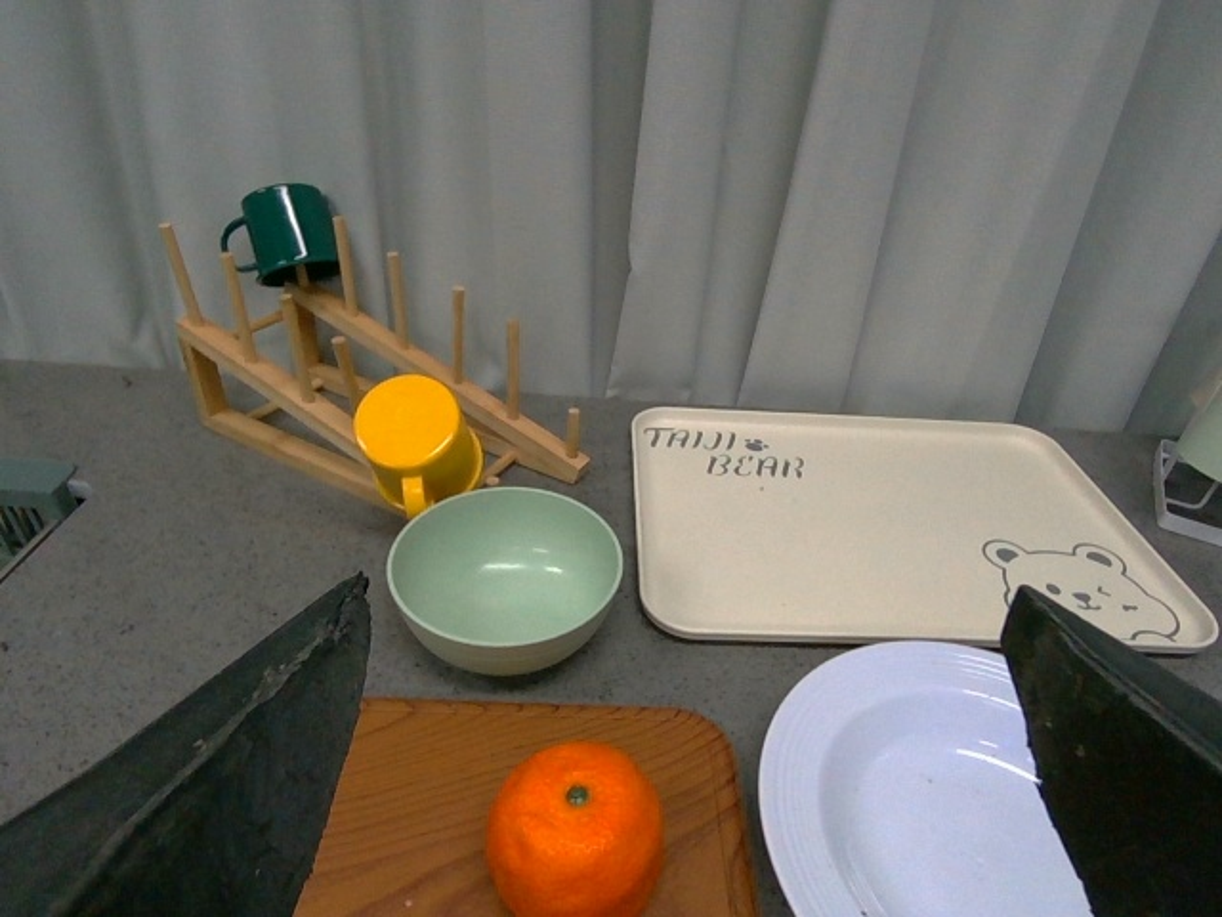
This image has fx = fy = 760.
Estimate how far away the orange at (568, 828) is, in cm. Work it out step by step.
Real size ≈ 7.1 cm
Edge pixels: (487, 828), (663, 828)
Size in the image = 663 - 487 = 176 px
Distance = focal length * real size / size in the image = 760 * 7.1 / 176 = 30.7 cm
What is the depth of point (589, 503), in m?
0.60
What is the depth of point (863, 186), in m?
0.61
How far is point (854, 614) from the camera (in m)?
0.51
